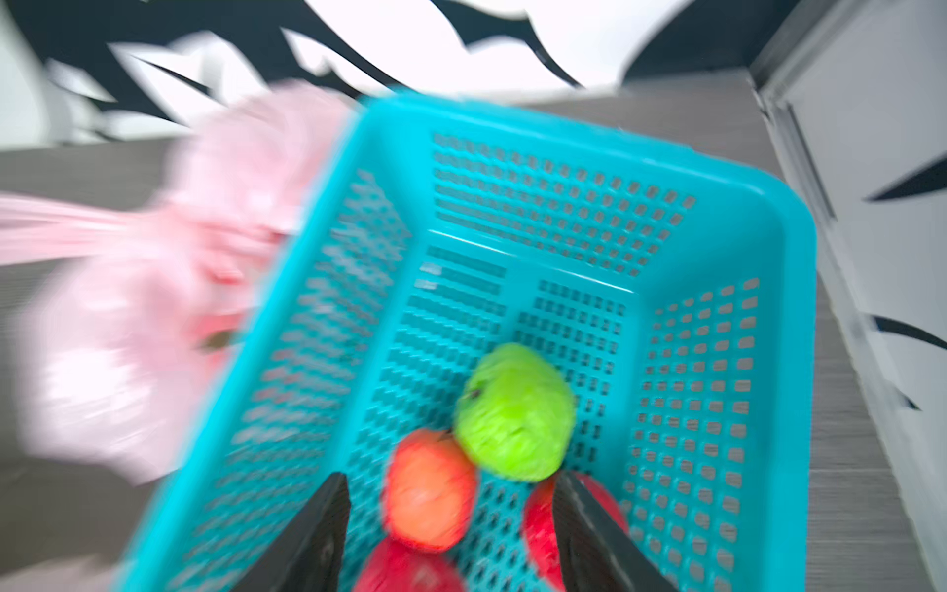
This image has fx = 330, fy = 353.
Query: To put the pink plastic bag at 129,321 dead centre, is aiming the camera a bit more to the right the correct fix?
Result: no
Query: Should a planner that only sees the right half of the picture be able to grasp the pink plastic bag at 129,321?
Result: no
